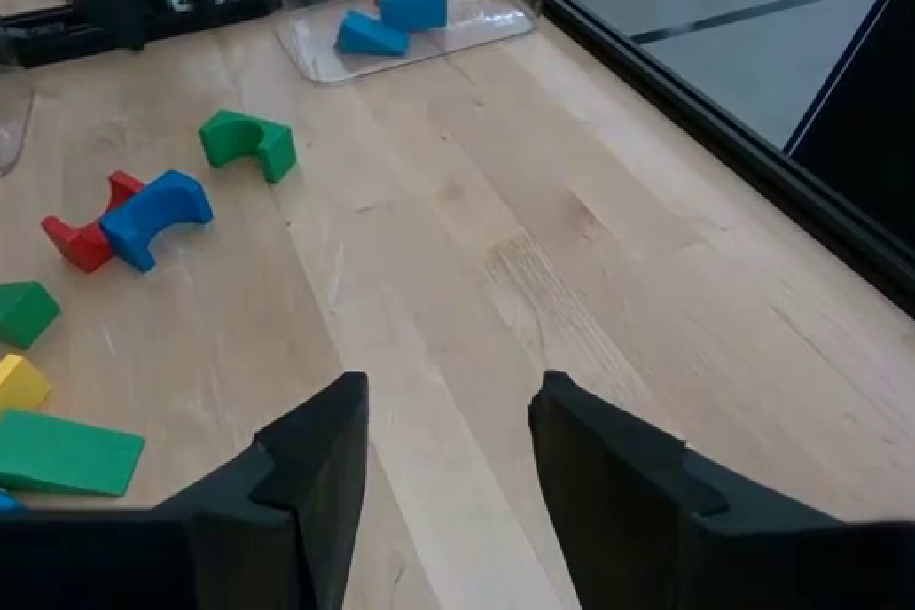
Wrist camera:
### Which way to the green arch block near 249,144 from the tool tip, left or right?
left

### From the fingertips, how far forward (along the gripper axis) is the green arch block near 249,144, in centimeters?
33.2 centimeters

